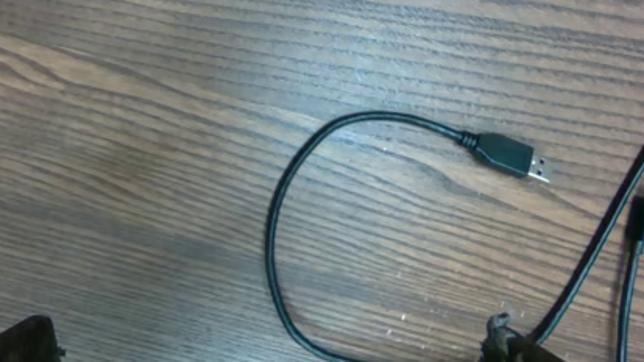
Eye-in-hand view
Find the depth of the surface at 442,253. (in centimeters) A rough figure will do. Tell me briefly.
The range from the camera to the surface at 442,253 is 27 cm.

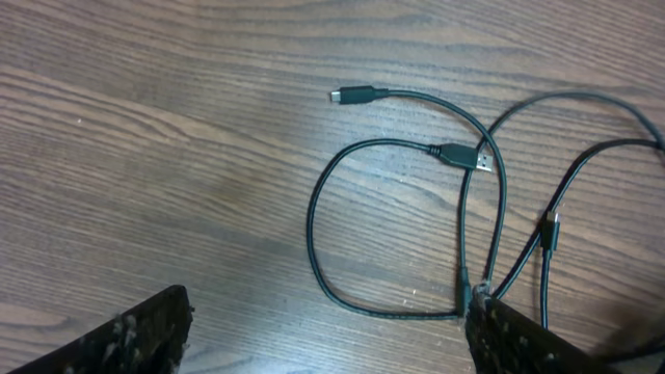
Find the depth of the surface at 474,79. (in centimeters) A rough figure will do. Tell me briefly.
The range from the camera to the surface at 474,79 is 26 cm.

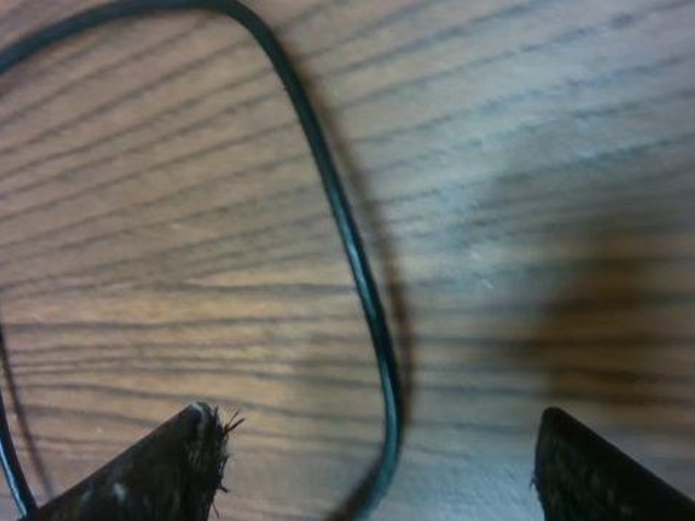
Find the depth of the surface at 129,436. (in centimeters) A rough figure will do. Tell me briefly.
The range from the camera to the surface at 129,436 is 16 cm.

